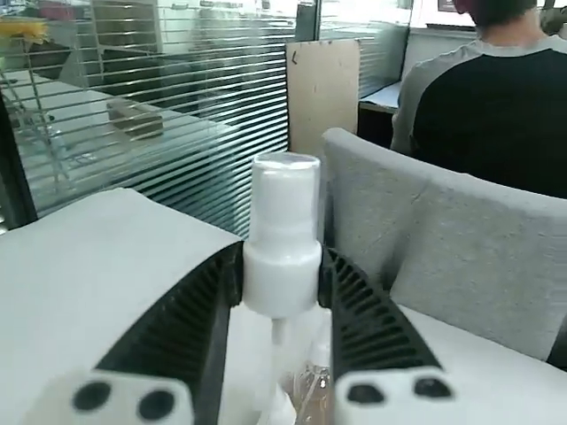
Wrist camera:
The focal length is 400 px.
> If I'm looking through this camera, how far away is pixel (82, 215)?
The depth is 802 mm.
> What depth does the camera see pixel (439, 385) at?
Roughly 78 mm.
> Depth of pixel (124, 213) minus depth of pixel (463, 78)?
123 mm behind.
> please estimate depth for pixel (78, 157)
It's 856 mm away.
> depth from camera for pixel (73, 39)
Depth: 789 mm.
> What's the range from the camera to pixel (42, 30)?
738 mm or so.
